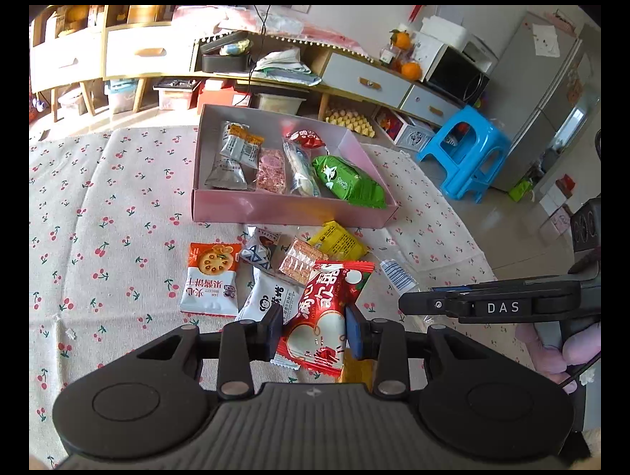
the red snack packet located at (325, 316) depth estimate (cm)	14.0
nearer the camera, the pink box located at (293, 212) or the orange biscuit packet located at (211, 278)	orange biscuit packet
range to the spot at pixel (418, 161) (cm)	135.6
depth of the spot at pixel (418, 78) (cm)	105.6
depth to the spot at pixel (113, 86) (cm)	69.2
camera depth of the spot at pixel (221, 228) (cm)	26.3
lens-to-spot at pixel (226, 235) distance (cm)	25.9
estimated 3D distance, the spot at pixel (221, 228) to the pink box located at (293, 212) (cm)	7.9
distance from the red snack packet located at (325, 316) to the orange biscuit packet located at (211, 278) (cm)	12.1
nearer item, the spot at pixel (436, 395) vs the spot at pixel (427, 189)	spot at pixel (436, 395)
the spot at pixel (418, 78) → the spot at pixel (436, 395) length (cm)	142.5
